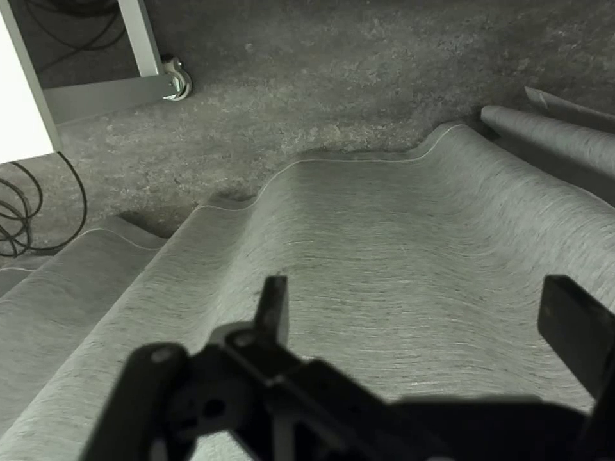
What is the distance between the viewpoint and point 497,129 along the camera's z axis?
123.5 centimetres

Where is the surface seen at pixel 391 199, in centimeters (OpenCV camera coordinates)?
(15.8, -5.9, 88.1)

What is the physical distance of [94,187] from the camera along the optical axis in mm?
1462

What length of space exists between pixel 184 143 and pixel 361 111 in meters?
0.524

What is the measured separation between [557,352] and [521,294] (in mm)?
449

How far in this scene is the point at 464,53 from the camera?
49.85 inches

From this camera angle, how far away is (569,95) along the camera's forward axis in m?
1.290

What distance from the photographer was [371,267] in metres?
0.618

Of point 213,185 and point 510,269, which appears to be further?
point 213,185

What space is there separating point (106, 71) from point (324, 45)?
1.979 ft

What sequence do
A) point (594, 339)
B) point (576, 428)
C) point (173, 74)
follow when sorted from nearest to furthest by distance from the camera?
1. point (576, 428)
2. point (594, 339)
3. point (173, 74)

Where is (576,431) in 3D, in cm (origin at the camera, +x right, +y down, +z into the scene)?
(5.0, 3.8, 8.6)

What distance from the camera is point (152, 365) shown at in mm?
105

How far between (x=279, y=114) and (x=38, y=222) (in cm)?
85.0

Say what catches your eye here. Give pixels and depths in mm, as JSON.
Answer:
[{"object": "grey floor", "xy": [327, 83], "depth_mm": 1312}]

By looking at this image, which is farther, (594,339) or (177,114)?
(177,114)

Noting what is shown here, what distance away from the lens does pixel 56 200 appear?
1.485 metres

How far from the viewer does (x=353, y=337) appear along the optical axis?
0.477 meters
